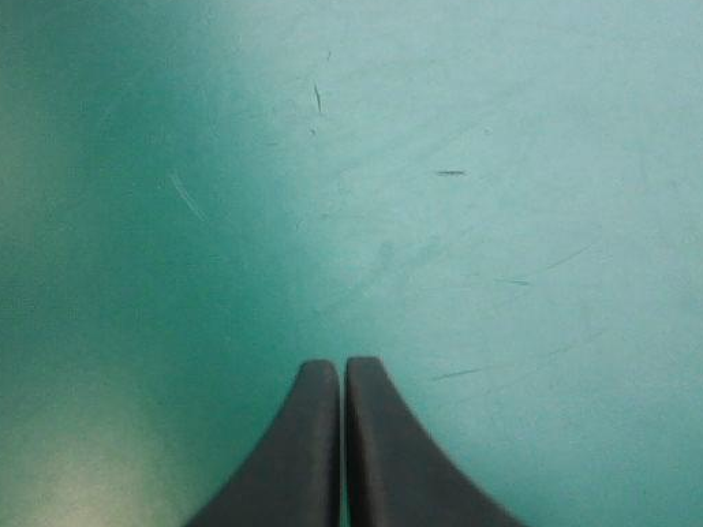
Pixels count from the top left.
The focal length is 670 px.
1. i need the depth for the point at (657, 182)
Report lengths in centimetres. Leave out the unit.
20.8
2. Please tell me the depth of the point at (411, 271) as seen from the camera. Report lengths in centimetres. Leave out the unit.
20.3
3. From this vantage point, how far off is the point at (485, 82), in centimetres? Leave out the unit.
21.5
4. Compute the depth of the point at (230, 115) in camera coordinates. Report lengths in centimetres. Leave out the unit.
21.2
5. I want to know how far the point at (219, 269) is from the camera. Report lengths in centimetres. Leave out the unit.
20.3
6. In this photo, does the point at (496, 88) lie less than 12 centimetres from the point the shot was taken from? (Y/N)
N
